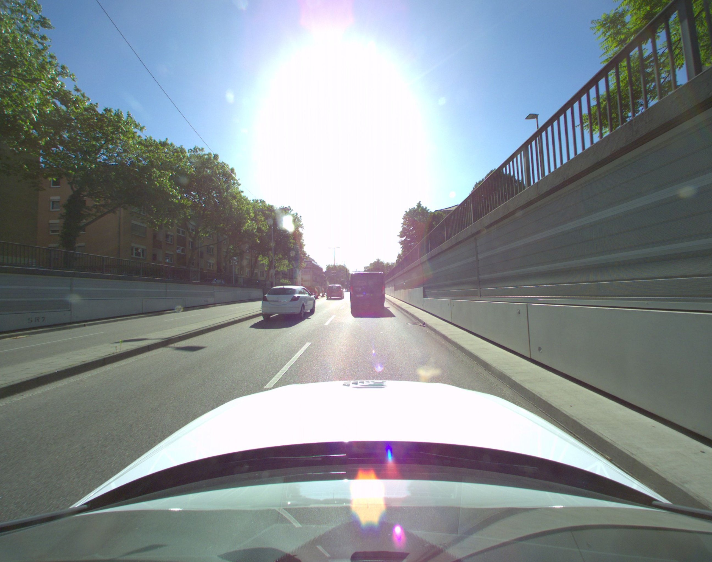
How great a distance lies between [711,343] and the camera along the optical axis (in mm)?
2091

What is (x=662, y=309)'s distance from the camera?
2.45 metres

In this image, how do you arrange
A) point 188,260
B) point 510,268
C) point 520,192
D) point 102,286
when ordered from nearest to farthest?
point 520,192
point 510,268
point 102,286
point 188,260

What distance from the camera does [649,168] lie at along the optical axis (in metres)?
2.55

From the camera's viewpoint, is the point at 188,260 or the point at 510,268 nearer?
the point at 510,268

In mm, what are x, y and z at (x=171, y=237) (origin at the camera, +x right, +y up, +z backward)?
(-27455, 6015, -38564)

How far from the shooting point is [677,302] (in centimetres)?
235

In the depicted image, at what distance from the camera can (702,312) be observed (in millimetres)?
2138

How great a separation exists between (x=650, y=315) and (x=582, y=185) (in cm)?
167

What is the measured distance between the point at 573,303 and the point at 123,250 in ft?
134

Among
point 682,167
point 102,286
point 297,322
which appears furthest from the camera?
point 102,286

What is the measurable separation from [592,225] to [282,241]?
50.0 meters

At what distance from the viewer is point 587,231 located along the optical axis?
3.28m

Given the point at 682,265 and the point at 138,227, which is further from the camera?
the point at 138,227

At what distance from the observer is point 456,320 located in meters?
7.93

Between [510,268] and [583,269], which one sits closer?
[583,269]

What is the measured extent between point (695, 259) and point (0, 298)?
18589 mm

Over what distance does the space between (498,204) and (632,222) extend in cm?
327

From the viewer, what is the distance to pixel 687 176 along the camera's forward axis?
7.38ft

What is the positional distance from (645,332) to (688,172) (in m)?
1.43

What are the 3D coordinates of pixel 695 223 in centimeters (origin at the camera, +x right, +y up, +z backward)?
(279, 46, -222)

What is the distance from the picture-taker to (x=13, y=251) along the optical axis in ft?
69.2

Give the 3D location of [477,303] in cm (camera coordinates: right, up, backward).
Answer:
(281, -57, -646)
